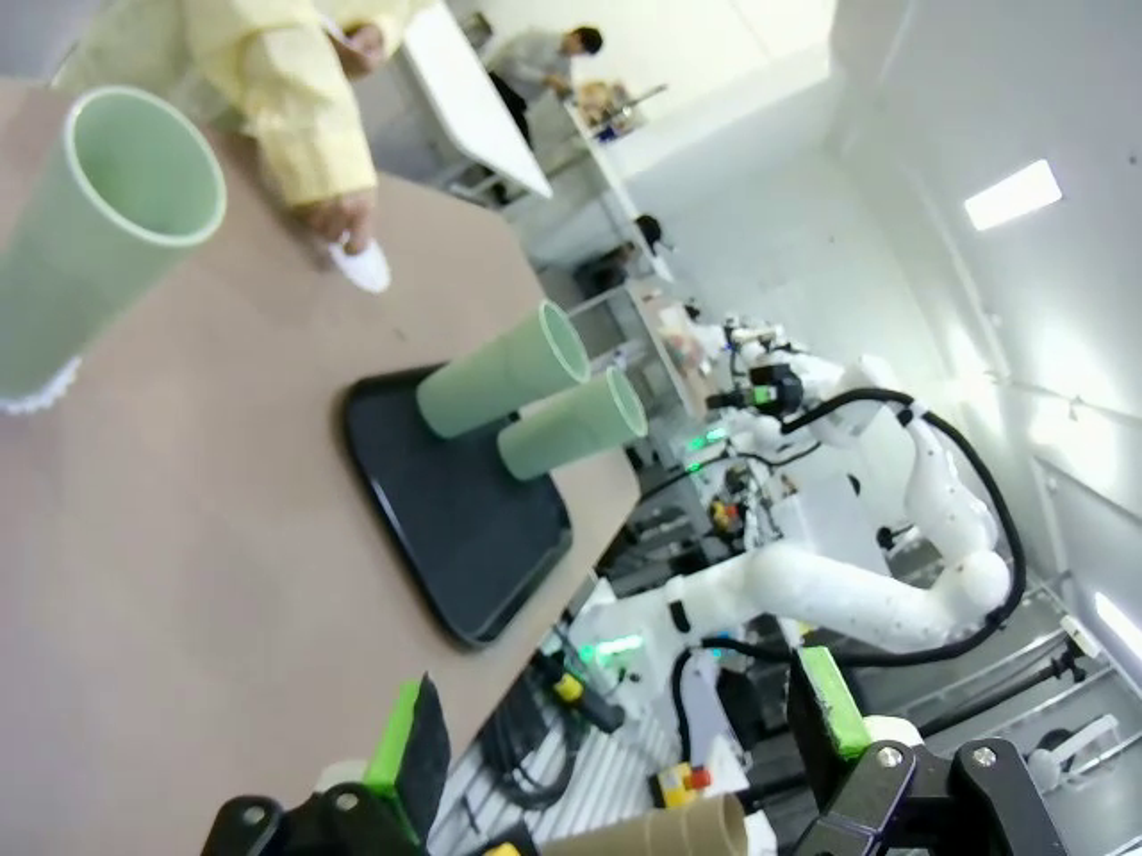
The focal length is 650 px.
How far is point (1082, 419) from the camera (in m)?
2.308
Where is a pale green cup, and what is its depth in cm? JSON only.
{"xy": [596, 418], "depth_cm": 70.4}
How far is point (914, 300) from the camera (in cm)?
425.7
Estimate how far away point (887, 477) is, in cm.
400.7
